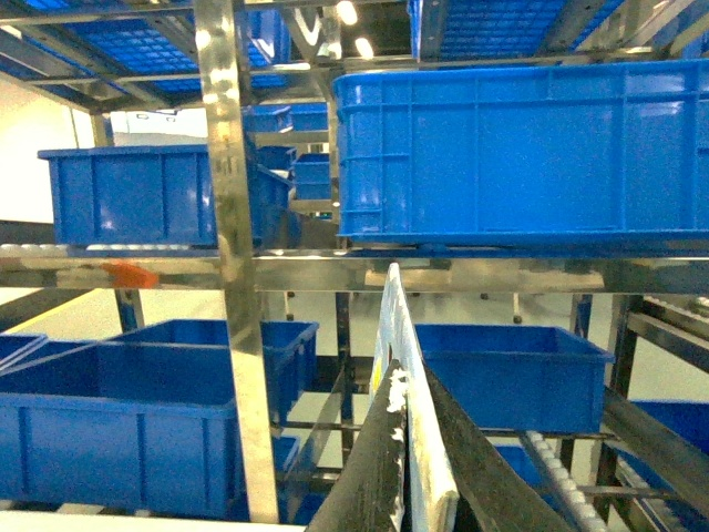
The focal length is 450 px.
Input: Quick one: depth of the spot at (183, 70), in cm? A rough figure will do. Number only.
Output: 95
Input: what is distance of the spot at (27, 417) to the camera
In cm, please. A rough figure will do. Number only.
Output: 64
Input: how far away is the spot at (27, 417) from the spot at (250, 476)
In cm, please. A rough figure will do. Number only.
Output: 37
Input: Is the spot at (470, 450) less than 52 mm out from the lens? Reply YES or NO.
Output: NO.
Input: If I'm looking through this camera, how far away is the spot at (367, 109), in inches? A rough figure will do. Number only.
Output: 17
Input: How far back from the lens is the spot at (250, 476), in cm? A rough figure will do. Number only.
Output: 53
